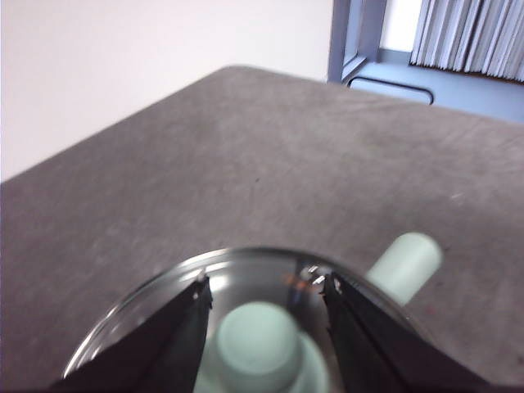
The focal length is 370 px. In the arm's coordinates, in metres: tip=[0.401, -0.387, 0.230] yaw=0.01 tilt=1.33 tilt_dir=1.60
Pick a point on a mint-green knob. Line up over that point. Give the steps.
Mint-green knob: at (257, 339)
Spot straight below the gripper: (269, 294)
Gap right in the picture: about -0.004 m
Gap up in the picture: about -0.018 m
Picture right, in the arm's axes = (cos(yaw), sin(yaw)) = (cos(0.01), sin(0.01)) = (1.000, 0.010)
Picture up, in the arm's axes = (-sin(yaw), cos(yaw)) = (-0.010, 1.000)
Move = gap right * picture right + gap up * picture up = -0.004 * (1.000, 0.010) + (-0.018) * (-0.010, 1.000) = (-0.004, -0.018) m
New position = tip + move = (0.401, -0.387) + (-0.004, -0.018) = (0.397, -0.405) m
Length of the move = sqrt((-0.004)^2 + (-0.018)^2) = 0.018 m
Already lined up (within 0.02 m)? 0.018 < 0.02, so yes
